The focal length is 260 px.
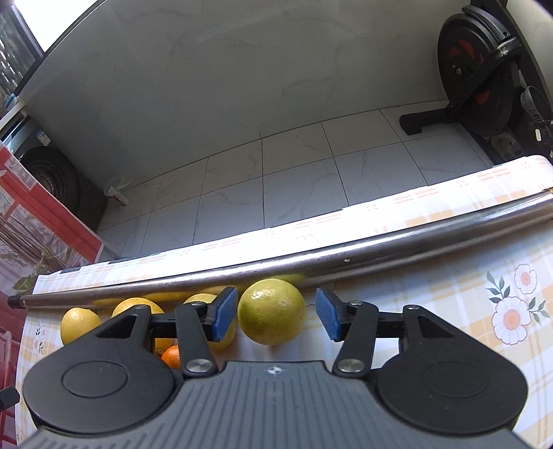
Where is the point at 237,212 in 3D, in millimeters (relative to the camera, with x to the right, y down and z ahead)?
(-145, -63, 982)

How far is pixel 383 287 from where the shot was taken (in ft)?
0.58

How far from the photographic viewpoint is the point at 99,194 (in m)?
1.34

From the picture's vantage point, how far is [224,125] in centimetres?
113.7

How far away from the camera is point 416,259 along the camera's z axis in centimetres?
17.2

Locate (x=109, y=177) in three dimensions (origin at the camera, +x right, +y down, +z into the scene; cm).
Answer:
(-99.7, -31.0, 129.8)

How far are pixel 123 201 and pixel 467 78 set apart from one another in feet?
5.62

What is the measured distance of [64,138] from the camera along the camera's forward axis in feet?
3.40

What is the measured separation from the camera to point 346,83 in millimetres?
966

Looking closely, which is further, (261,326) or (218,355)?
(218,355)

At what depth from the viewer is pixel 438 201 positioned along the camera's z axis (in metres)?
0.20

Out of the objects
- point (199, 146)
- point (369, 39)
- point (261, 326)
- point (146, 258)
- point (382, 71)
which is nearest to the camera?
point (261, 326)

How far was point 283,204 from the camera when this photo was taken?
927 millimetres

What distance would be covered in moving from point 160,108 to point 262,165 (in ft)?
1.85

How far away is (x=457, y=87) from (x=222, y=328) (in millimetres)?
1079

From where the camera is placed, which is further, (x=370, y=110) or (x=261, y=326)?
(x=370, y=110)

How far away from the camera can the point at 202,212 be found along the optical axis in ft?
3.46

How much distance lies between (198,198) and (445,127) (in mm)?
1146

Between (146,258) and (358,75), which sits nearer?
(146,258)

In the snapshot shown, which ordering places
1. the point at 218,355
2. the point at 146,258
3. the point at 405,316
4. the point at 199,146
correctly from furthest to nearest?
the point at 199,146
the point at 146,258
the point at 218,355
the point at 405,316

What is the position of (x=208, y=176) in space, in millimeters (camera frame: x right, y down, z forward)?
(-315, -248, 1181)

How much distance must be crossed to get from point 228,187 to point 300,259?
0.94m

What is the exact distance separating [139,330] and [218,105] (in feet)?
3.81
